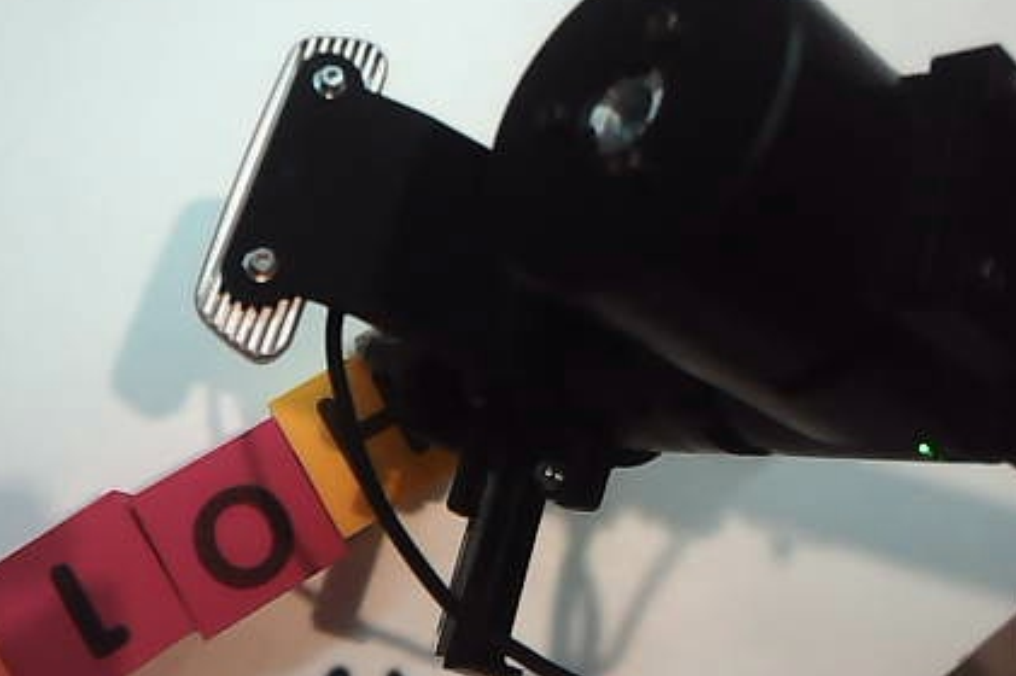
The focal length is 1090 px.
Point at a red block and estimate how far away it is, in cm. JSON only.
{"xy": [237, 525], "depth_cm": 34.7}
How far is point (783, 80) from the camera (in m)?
0.148
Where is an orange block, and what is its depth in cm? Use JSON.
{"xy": [409, 471], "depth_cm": 35.6}
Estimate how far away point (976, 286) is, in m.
0.163
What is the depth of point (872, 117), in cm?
15.7
